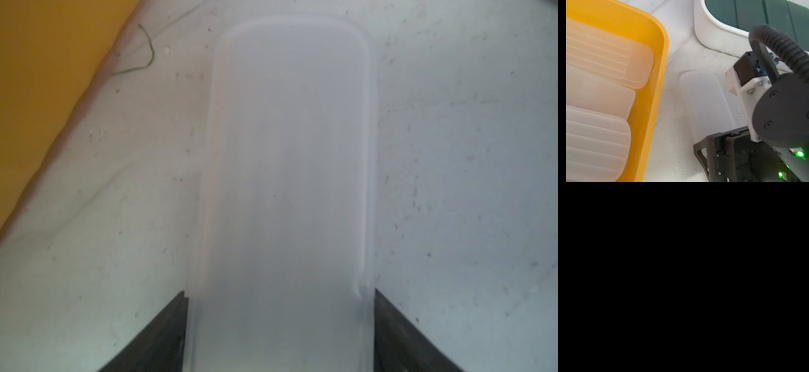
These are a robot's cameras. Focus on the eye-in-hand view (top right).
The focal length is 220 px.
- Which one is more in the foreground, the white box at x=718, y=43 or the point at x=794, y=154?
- the point at x=794, y=154
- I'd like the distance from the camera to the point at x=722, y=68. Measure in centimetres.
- 44.0 cm
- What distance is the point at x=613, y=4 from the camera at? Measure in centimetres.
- 33.6 cm
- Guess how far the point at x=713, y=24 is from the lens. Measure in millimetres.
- 399 mm
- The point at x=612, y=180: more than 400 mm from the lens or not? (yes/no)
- no
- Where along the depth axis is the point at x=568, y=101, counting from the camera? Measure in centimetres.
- 28.0 cm
